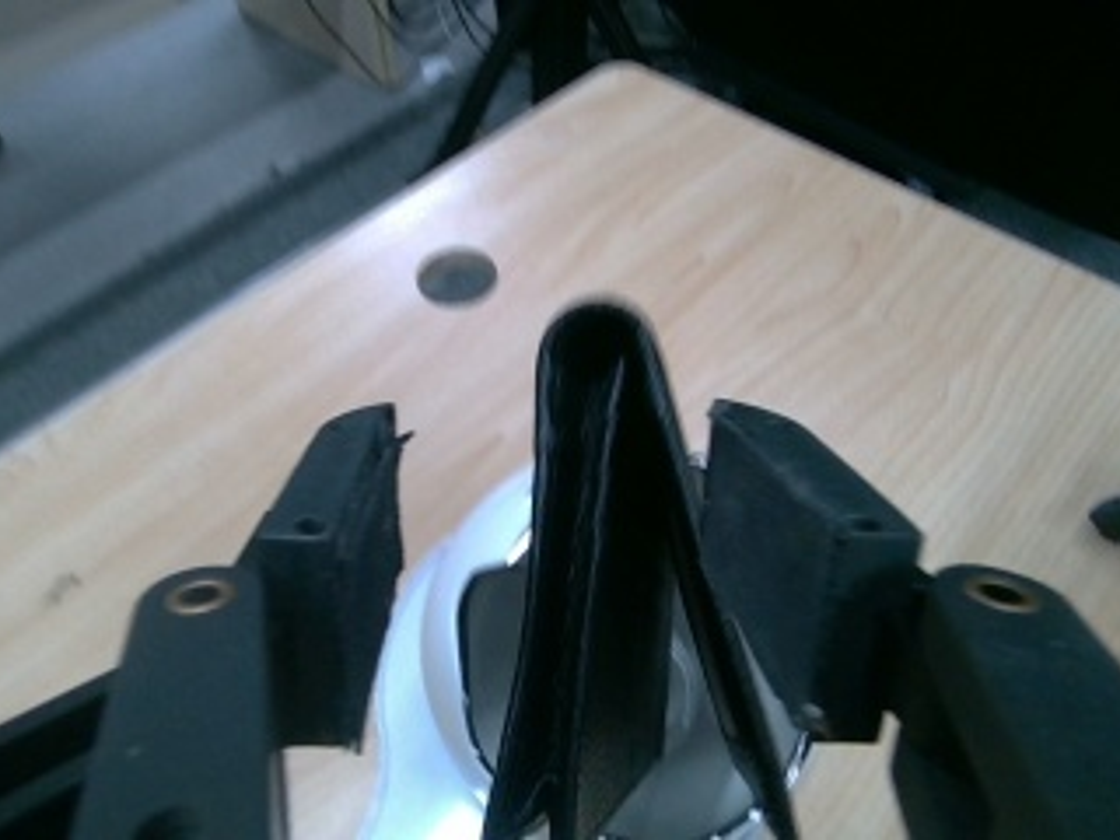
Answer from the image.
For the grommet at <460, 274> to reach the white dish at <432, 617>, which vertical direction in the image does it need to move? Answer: Down
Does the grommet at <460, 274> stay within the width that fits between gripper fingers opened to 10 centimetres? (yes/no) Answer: Yes
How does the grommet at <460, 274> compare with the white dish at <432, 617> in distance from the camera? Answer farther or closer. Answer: Farther
